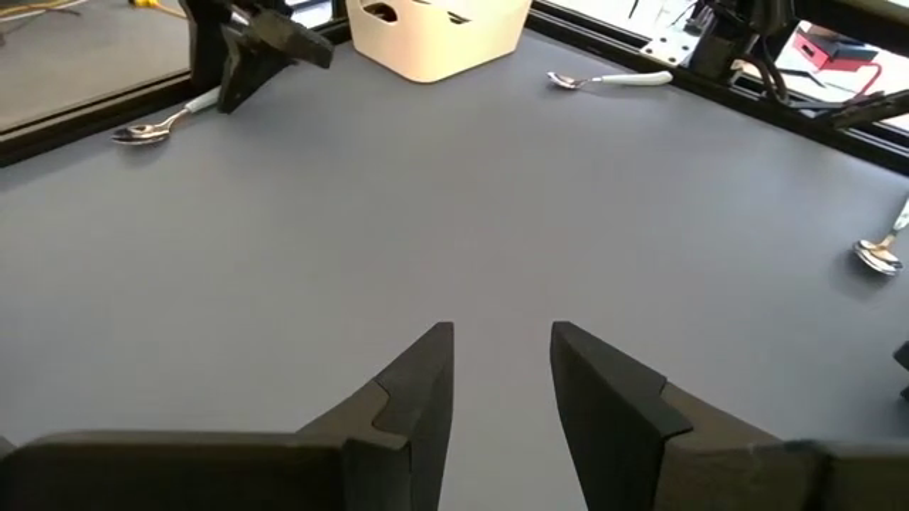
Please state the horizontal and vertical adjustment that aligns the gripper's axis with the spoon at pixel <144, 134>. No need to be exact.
Left by 0.26 m; up by 0.03 m
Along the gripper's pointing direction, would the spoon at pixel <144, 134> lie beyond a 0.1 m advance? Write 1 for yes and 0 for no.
1
